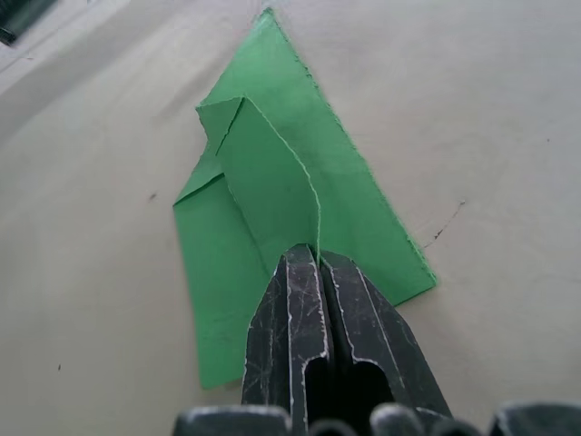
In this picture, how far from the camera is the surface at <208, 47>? The surface at <208, 47> sits about 179 millimeters away.
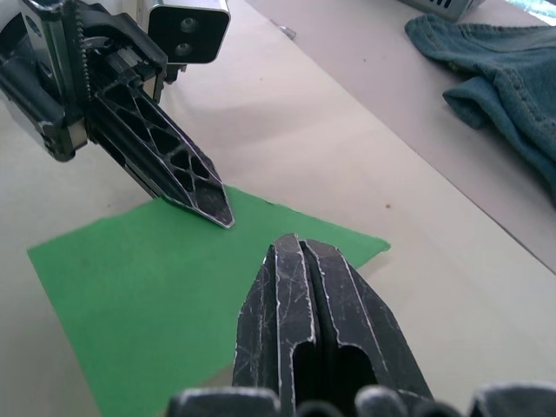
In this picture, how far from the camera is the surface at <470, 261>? The surface at <470, 261> sits about 216 millimeters away.
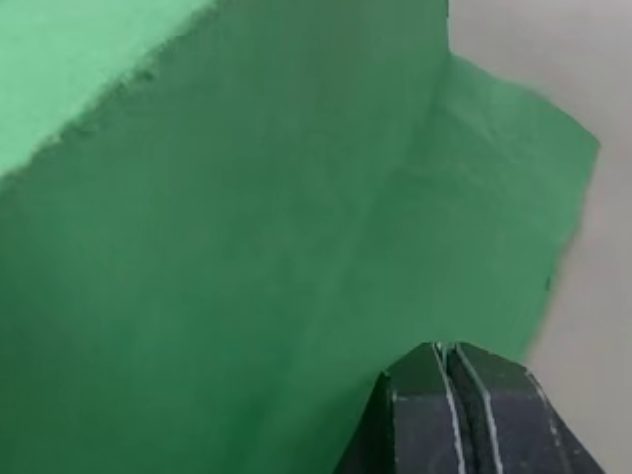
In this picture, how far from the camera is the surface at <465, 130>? The surface at <465, 130> sits about 133 millimeters away.
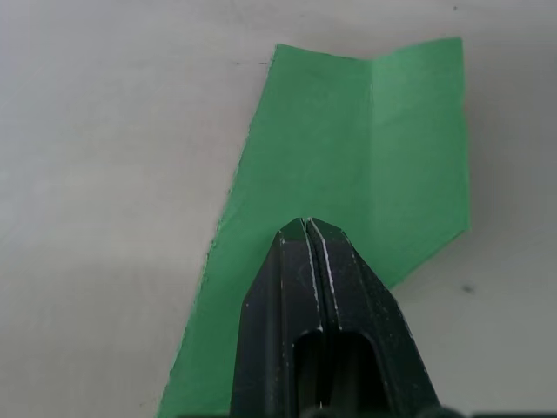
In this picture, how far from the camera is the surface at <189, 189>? The surface at <189, 189> sits about 115 millimeters away.
